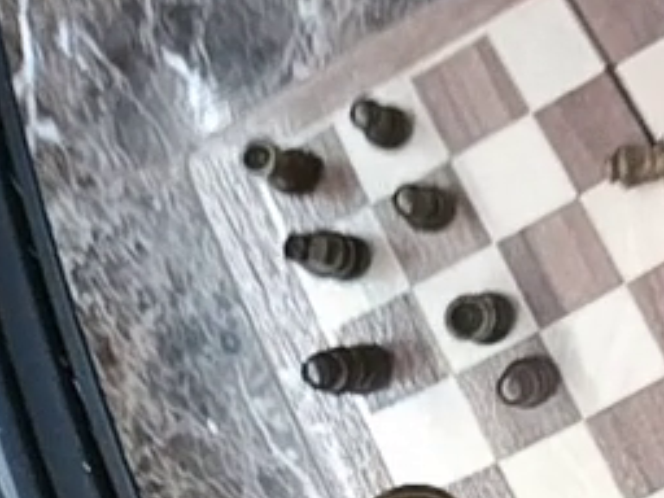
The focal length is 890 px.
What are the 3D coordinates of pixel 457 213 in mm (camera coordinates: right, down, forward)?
(40, -11, 279)

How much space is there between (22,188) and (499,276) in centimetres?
21.4

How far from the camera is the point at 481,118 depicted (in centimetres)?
27.8

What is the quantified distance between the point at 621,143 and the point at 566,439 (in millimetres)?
92

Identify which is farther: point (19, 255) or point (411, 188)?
point (19, 255)

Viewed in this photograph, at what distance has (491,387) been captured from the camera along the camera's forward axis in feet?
0.89

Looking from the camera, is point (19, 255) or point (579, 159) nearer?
point (579, 159)

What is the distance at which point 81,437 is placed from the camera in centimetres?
35.1

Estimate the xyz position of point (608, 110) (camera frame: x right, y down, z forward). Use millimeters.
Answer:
(86, -42, 264)

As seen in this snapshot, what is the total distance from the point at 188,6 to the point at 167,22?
0.036 ft

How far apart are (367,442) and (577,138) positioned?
11.7 cm

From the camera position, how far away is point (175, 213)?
0.34 m

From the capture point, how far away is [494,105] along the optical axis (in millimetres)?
277

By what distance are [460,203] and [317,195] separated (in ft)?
0.16

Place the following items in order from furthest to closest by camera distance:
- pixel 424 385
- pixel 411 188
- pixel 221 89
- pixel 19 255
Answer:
pixel 19 255 → pixel 221 89 → pixel 424 385 → pixel 411 188

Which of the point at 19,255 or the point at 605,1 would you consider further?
the point at 19,255

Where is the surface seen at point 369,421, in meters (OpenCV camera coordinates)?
(0.012, 0.056, 0.284)

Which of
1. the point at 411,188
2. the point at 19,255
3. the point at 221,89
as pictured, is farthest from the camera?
the point at 19,255

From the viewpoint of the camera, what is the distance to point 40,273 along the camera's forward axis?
369 millimetres

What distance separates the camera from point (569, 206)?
266 mm

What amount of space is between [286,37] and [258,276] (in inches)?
3.75

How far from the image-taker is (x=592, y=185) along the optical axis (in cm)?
26.4

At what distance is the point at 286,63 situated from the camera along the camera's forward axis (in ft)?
1.09
